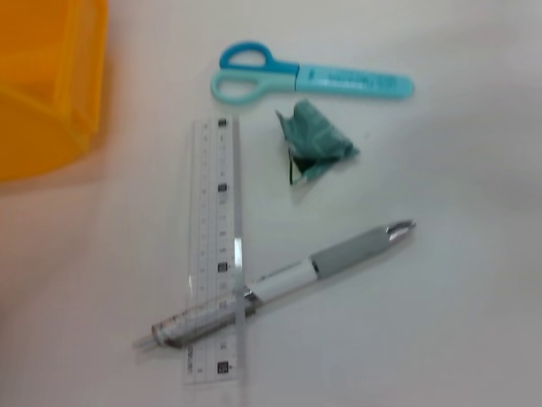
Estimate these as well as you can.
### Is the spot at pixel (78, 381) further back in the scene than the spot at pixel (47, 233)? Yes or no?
No

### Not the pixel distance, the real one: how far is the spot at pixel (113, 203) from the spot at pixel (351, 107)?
15.1 cm

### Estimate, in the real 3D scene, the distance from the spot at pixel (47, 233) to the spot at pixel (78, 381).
8.9 cm

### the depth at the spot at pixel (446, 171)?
27.8 cm

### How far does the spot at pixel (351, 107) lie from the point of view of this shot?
30.9 cm

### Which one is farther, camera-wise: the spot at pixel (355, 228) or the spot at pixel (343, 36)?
The spot at pixel (343, 36)

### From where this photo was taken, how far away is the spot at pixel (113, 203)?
30.0 cm

